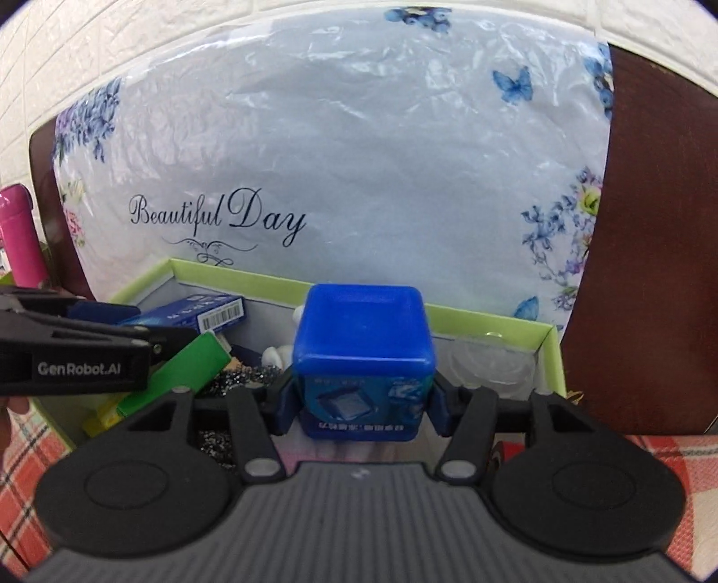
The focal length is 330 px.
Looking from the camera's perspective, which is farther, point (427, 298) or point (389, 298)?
point (427, 298)

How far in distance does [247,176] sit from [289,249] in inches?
2.00

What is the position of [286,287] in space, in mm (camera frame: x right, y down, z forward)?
(-45, -2, 201)

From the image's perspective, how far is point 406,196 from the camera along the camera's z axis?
0.16 meters

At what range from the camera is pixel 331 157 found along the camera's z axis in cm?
16.0

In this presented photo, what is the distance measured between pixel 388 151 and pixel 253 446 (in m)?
0.14

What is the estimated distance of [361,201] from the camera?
0.548 ft

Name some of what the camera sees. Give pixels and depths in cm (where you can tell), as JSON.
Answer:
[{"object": "glittery chain", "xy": [251, 375]}, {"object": "blue cube-shaped plastic container", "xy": [362, 345], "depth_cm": 10.9}, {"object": "pink bottle", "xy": [20, 238]}, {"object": "green packet", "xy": [189, 368], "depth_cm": 13.2}]

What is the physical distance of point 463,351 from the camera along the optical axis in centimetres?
17.7

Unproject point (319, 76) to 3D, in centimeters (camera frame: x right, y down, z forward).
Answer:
(-2.0, -10.6, 14.0)

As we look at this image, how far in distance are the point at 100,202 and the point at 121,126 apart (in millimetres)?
87

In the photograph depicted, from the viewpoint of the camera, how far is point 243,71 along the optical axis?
14.8 cm

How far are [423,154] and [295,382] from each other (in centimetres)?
11.4

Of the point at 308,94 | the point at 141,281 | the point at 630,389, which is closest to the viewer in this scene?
the point at 308,94

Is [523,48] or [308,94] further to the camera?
[308,94]

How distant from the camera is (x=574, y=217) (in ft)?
0.45

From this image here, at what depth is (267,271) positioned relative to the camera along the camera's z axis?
0.21m

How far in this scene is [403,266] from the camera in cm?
17.8
